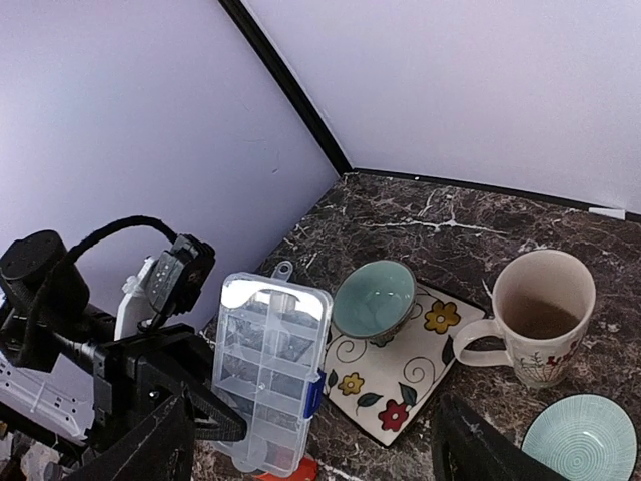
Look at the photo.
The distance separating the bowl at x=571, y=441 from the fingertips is thirty-two centimetres.
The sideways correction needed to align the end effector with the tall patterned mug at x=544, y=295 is twenty-two centimetres right.
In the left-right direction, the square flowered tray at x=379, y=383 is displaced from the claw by eight centimetres right.
